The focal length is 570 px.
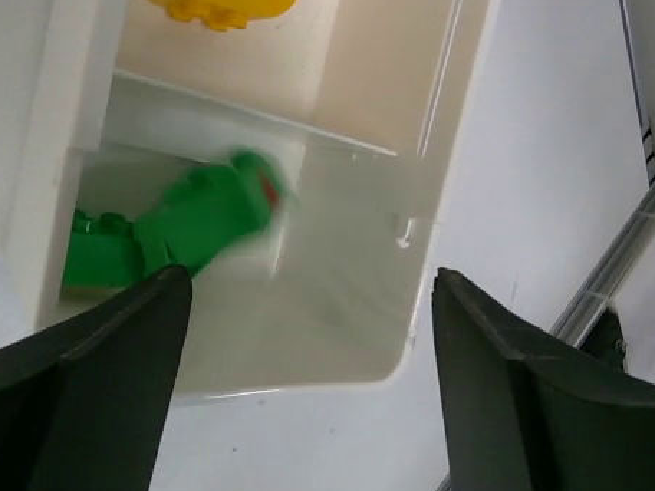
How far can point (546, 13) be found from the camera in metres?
0.392

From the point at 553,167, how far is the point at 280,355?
1.035 feet

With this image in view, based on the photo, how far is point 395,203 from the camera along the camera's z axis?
9.31 inches

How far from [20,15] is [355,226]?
0.507 feet

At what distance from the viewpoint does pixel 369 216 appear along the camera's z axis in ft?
0.811

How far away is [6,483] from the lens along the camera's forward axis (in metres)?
0.071

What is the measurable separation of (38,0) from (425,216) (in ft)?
0.544

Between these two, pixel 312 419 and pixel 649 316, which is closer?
pixel 312 419

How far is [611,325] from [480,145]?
0.280 meters

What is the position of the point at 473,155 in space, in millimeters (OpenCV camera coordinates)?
(97, -60, 375)

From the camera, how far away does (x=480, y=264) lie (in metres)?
0.407

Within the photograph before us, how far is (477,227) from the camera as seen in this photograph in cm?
39.6

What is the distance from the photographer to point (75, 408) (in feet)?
0.288

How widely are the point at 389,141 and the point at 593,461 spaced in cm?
19.6

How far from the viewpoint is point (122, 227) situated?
0.684 ft

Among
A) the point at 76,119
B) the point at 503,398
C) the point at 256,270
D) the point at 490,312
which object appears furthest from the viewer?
the point at 256,270

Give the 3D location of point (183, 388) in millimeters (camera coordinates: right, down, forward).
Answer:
(-43, 43, 171)

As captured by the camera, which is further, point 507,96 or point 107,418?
point 507,96

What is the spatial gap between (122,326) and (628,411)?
8.5 cm

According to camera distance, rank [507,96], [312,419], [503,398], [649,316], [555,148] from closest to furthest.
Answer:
[503,398] < [312,419] < [507,96] < [555,148] < [649,316]

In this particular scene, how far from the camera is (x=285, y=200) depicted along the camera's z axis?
0.934 ft

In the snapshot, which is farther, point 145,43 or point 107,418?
point 145,43

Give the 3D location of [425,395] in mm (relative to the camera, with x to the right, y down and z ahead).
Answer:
(69, 105, 402)
